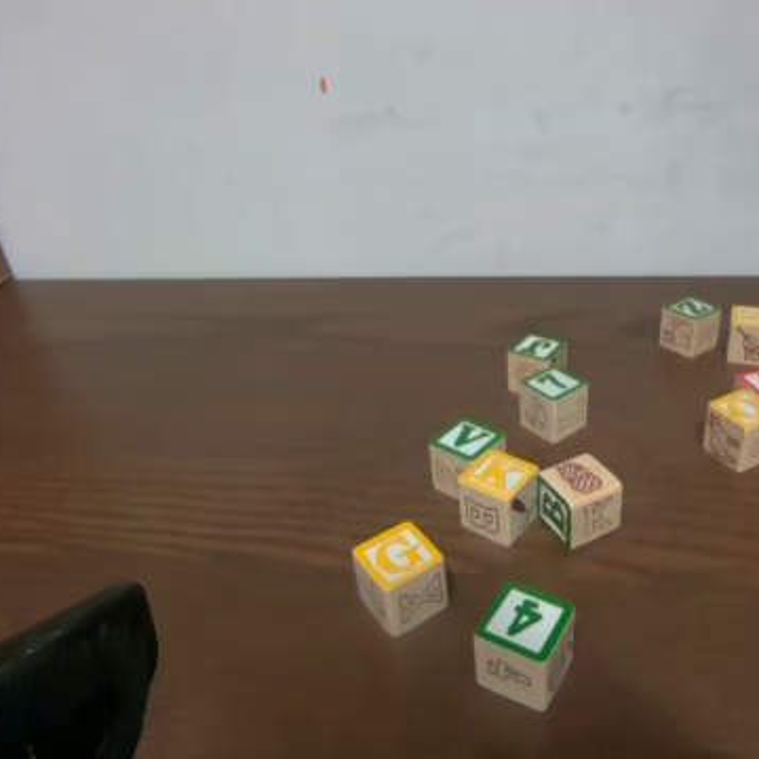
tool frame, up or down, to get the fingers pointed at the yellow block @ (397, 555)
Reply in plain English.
For pointing at the yellow block @ (397, 555), the required vertical shift in the tool frame is down.

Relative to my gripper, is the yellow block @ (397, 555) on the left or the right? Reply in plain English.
Relative to the end effector, the yellow block @ (397, 555) falls on the left.

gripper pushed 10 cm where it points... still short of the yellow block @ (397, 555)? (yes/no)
Yes.

